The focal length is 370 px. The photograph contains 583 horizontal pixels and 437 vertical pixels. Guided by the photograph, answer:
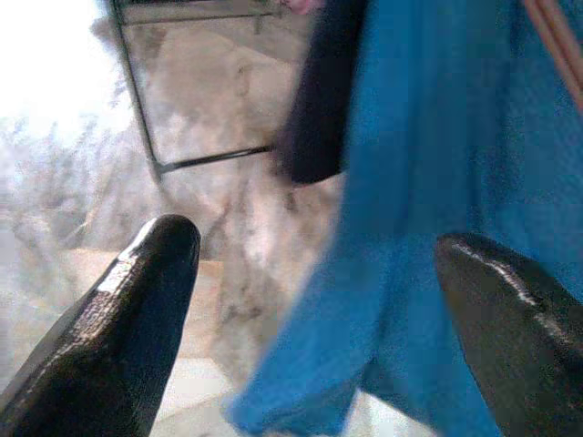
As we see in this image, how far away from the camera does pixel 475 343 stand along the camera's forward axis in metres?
0.079

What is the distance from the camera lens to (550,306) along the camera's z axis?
0.064 metres

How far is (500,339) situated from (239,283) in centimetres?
74.3

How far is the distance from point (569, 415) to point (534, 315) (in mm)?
15

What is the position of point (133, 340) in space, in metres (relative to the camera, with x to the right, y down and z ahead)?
(-0.027, 0.021, 0.062)

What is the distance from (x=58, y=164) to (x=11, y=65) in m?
0.406

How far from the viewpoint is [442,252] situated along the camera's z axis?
0.314ft

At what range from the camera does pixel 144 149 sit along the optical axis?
930 millimetres

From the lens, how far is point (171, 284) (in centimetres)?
7.9

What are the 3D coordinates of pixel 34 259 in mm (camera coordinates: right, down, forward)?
(-533, 85, 749)

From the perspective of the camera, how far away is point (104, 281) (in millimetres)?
66

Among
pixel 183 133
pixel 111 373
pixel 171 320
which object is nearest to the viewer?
pixel 111 373

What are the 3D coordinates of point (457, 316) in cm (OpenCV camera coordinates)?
(4.0, 2.4, 8.8)

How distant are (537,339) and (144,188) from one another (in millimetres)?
908

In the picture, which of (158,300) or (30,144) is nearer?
(158,300)

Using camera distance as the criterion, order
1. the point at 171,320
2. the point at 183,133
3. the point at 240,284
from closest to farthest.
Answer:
the point at 171,320 < the point at 240,284 < the point at 183,133

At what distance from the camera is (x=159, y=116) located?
1.000 metres

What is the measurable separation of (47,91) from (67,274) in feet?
1.846

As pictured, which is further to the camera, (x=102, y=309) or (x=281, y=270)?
(x=281, y=270)

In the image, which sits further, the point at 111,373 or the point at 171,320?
the point at 171,320

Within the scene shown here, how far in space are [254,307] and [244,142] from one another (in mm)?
457

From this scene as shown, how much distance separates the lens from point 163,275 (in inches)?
2.91

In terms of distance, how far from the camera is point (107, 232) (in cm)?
80.3
